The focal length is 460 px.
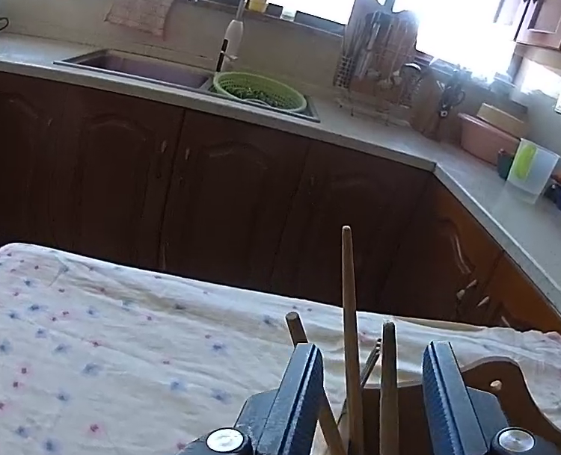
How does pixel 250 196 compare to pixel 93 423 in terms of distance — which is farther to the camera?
pixel 250 196

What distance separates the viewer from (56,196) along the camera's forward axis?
1274mm

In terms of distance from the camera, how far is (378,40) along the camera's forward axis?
56.93 inches

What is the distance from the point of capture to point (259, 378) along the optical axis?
1.376ft

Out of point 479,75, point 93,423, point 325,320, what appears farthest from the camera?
point 479,75

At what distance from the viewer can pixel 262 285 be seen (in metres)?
1.42

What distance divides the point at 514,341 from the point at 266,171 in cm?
85.2

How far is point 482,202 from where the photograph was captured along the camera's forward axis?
3.318 feet

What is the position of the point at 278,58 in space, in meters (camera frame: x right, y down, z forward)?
(-0.023, -0.624, 1.641)

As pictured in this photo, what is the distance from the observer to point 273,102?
1.39 meters

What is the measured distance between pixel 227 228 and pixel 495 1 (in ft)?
4.53

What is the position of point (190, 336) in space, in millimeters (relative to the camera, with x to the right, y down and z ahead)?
(-92, 107, 447)

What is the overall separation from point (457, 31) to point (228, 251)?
1.36 meters

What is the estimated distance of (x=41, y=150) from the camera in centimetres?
121.4

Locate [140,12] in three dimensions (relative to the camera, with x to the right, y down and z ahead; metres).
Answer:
(-0.551, -0.793, 1.548)

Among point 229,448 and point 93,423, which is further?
point 93,423

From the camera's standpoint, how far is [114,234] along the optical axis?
1.33 meters

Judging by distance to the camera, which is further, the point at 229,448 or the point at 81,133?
the point at 81,133

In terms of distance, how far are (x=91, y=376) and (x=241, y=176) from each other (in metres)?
0.95

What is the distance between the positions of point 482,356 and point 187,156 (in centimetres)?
95.3

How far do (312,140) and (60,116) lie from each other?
0.72m

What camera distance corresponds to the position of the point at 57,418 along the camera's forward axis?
315 mm

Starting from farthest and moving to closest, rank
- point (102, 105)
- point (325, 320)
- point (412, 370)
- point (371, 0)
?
point (371, 0), point (102, 105), point (325, 320), point (412, 370)
